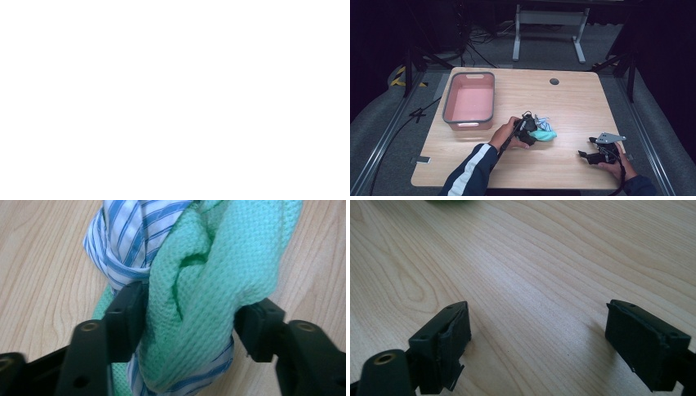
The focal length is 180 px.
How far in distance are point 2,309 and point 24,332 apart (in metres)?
0.028

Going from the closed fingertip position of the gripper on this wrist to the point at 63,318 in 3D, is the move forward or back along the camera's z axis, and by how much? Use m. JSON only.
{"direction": "forward", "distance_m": 0.021}

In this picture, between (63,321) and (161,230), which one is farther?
(63,321)

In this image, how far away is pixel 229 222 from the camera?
7.2 cm

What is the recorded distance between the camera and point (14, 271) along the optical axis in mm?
144

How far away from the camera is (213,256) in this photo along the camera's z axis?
0.238ft

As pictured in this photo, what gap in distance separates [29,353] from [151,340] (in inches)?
4.32

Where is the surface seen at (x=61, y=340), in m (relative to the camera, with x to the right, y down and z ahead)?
(-0.083, 0.032, 0.131)

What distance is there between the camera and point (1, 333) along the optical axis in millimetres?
137

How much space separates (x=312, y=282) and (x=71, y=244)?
179 millimetres

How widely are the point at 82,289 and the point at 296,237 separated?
0.160 meters

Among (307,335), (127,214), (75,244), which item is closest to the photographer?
(307,335)

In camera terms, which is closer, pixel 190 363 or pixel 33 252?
pixel 190 363

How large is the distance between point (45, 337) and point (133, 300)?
9.9cm

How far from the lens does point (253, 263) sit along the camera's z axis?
0.070 m

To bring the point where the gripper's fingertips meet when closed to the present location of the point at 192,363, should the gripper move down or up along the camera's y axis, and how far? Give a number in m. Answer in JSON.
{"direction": "down", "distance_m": 0.026}

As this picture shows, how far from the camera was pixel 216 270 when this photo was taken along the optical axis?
2.81 inches

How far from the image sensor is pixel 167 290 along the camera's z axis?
0.081 m

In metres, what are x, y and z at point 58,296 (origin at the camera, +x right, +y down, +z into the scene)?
(-0.089, -0.002, 0.136)

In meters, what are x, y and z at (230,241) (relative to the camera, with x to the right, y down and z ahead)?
(0.023, -0.023, 0.071)

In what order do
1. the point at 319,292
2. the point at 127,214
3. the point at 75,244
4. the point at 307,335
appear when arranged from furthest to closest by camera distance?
the point at 75,244 → the point at 319,292 → the point at 127,214 → the point at 307,335

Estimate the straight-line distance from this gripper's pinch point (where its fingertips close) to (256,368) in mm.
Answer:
61

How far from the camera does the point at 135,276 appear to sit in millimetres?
94

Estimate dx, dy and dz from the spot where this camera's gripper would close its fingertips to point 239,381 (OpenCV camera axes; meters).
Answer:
(0.032, 0.051, 0.000)

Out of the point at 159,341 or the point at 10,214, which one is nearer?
the point at 159,341

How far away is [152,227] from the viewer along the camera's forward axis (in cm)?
8.7

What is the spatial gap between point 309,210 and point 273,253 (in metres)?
0.089
